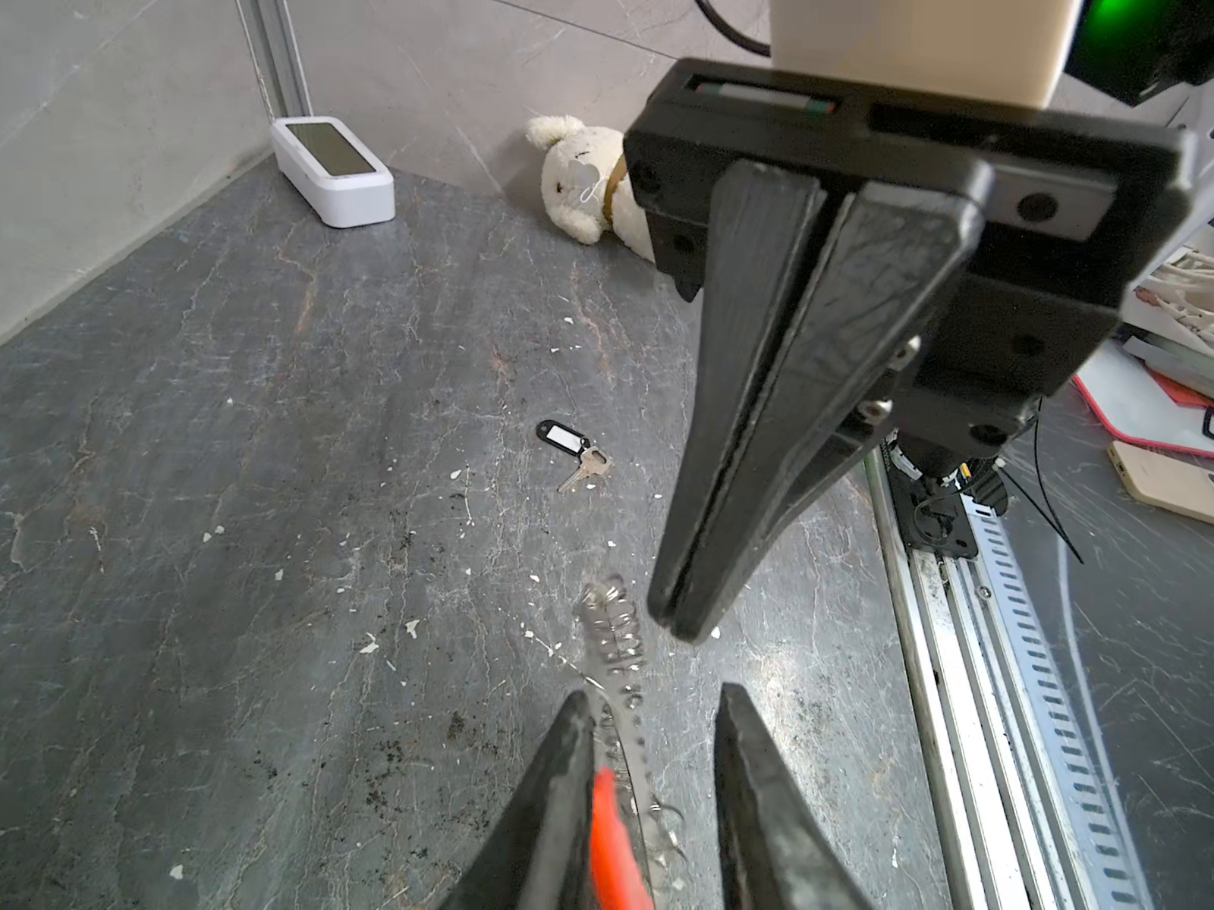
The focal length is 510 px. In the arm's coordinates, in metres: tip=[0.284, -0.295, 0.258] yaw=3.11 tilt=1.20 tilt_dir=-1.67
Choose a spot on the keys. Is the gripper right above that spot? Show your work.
Keys: pixel (573, 453)
Going straight down, the gripper lands at: (572, 854)
Gap right in the picture ≈ -0.023 m
Gap up in the picture ≈ 0.252 m
Picture right, in the arm's axes = (cos(yaw), sin(yaw)) = (cos(3.11), sin(3.11)) = (-1.000, 0.032)
Picture up, in the arm's axes = (-sin(yaw), cos(yaw)) = (-0.032, -1.000)
Move = gap right × picture right + gap up × picture up = -0.023 × (-1.000, 0.032) + 0.252 × (-0.032, -1.000) = (0.015, -0.253) m
Goal = tip + move = (0.284, -0.295) + (0.015, -0.253) = (0.299, -0.548) m
Distance to move = √(0.015² + (-0.253)²) = 0.253 m
Lined up (within 0.02 m)? 0.253 ≥ 0.02, so no
